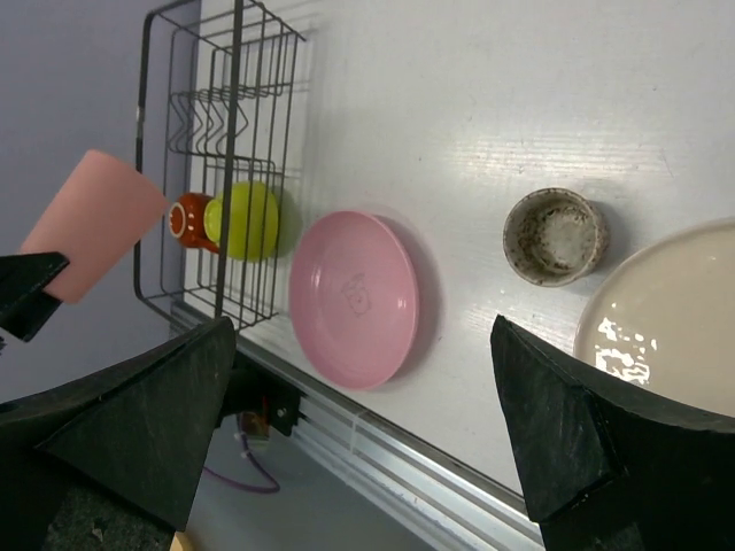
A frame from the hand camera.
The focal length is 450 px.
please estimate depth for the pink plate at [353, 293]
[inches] 20.4
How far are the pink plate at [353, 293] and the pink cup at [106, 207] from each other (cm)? 25.9
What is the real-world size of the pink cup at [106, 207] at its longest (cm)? 13.0
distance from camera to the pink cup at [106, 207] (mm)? 400
